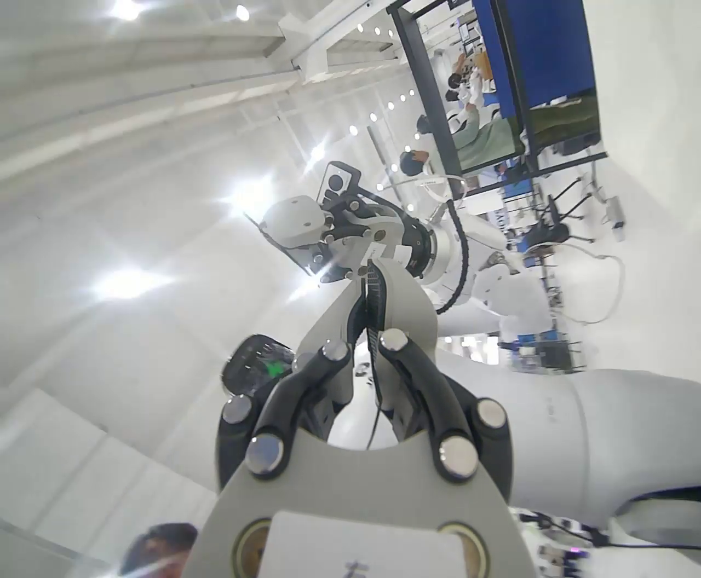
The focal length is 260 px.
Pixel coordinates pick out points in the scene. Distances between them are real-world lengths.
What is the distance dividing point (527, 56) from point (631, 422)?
1.657m

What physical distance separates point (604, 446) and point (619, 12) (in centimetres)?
58.3

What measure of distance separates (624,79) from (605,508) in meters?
0.607

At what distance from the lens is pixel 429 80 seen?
4.031 ft

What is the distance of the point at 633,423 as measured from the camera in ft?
1.081

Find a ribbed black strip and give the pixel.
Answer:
(374,295)

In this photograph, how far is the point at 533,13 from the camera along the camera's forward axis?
115.0 centimetres

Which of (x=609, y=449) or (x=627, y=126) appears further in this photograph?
(x=627, y=126)

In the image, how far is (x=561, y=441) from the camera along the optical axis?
351 mm

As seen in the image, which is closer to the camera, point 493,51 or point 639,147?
point 639,147

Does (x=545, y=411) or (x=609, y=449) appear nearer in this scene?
(x=609, y=449)

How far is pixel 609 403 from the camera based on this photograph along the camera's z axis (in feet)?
1.180

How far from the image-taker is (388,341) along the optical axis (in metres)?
0.094

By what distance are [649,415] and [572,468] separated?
0.130 metres

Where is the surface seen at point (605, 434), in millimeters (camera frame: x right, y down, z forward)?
(326, 217, 334)

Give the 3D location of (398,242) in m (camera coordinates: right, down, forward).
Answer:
(0.037, -0.032, 0.255)

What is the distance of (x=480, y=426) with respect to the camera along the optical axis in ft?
0.236

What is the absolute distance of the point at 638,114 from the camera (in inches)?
13.75
